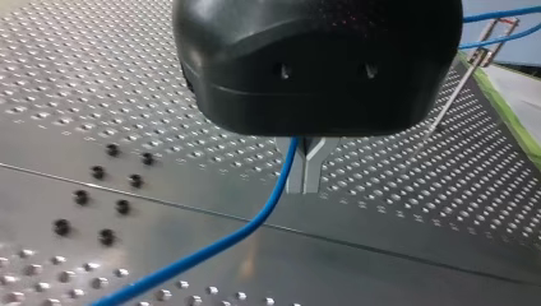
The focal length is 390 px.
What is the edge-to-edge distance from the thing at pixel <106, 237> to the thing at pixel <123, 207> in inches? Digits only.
0.9
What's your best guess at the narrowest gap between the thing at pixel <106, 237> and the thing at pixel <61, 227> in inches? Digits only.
0.8
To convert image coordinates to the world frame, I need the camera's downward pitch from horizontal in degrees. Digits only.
35
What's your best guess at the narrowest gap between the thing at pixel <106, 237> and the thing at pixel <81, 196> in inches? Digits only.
1.3
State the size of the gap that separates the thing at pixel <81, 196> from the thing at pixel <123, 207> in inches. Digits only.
0.8
